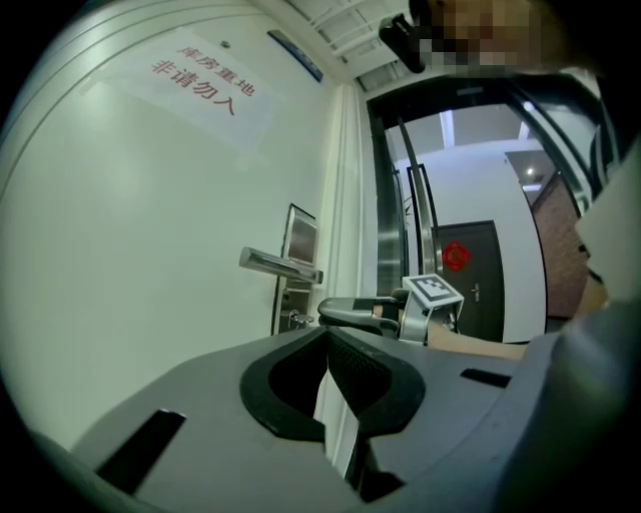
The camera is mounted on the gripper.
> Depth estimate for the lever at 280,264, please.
176 mm.
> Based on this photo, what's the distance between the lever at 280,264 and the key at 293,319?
124 mm.
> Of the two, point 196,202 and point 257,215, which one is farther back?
Point 257,215.
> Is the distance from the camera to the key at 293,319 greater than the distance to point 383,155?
No.
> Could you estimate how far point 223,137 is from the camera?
173 mm.
